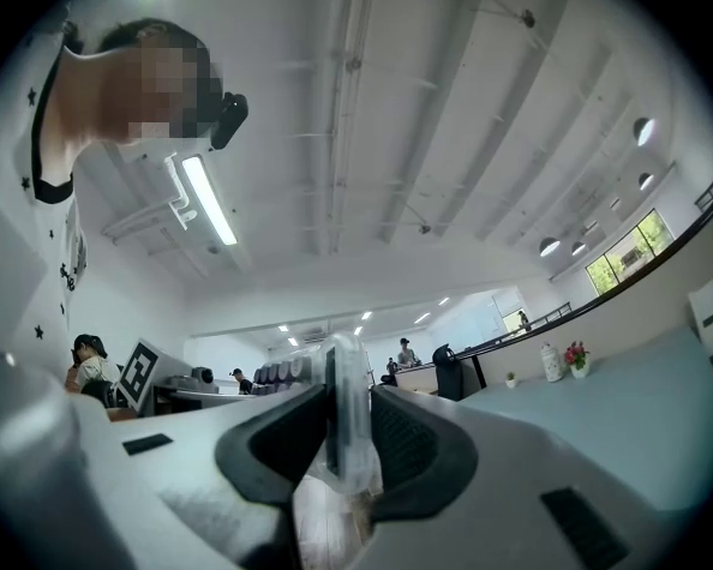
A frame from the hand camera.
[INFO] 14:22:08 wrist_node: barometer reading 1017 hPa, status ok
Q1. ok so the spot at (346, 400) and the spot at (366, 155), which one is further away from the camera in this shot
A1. the spot at (366, 155)

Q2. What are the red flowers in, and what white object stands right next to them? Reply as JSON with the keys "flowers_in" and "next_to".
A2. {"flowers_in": "a small white pot", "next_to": "a white jar or vase"}

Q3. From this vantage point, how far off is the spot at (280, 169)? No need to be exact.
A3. about 1.9 m

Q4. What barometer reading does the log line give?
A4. 1017 hPa

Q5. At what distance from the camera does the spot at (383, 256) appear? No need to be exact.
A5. about 3.5 m

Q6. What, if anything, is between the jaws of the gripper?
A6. The gripper is holding a clear, see-through plastic object.

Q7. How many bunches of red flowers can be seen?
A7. Just one

